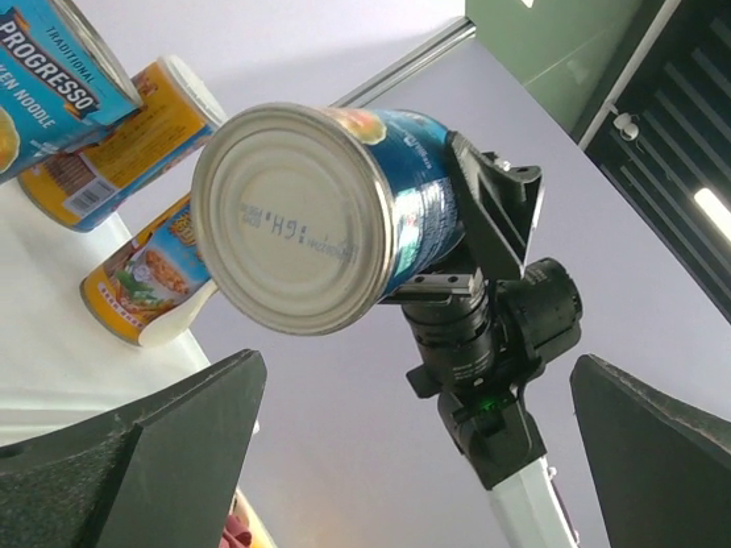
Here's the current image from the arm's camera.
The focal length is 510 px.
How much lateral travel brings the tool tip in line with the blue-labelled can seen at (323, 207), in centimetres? left 3.1
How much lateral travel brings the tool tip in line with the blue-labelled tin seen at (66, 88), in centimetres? left 19.8
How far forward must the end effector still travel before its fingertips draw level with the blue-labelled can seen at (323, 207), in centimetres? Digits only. 5.6
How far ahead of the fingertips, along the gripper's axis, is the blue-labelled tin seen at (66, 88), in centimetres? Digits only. 19.4
